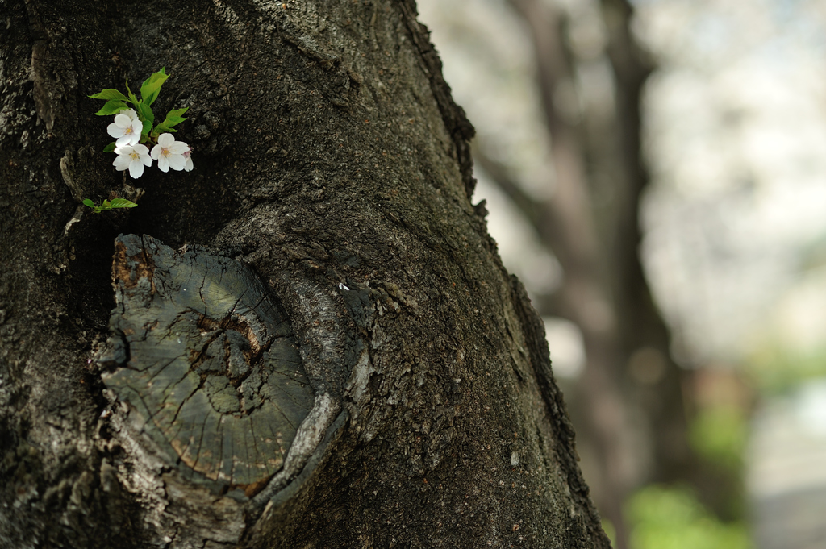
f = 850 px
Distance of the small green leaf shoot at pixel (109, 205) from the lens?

70 centimeters

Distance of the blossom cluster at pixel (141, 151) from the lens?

72 centimeters

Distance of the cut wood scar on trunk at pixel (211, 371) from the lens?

66 centimeters

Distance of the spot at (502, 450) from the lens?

73 centimeters

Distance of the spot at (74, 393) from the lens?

65 centimeters

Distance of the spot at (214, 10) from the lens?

76 centimeters

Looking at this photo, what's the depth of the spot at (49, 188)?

70 centimeters

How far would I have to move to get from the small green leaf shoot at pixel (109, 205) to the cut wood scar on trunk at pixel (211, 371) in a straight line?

17 centimeters

